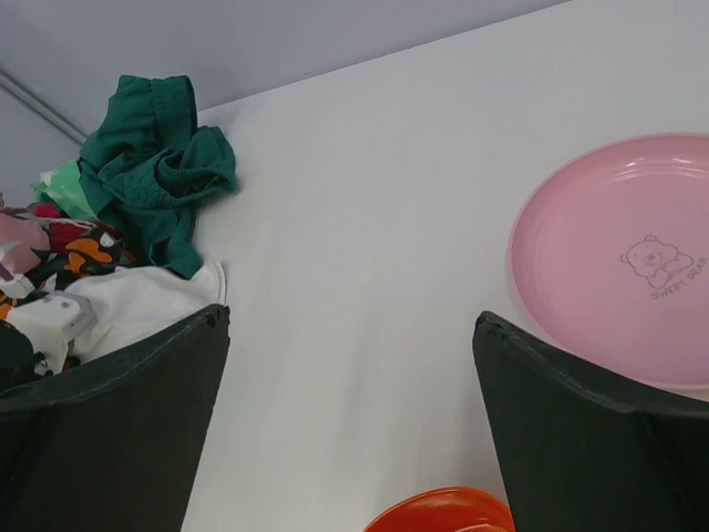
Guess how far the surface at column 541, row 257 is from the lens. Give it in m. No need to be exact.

Approximately 0.35 m

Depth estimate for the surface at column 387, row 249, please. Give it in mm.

Approximately 435 mm

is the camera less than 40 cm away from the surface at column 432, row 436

Yes

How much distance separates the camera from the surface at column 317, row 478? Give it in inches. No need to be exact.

Approximately 14 in

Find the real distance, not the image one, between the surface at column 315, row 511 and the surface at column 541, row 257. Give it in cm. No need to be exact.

Approximately 27 cm

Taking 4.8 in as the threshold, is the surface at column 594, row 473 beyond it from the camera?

No

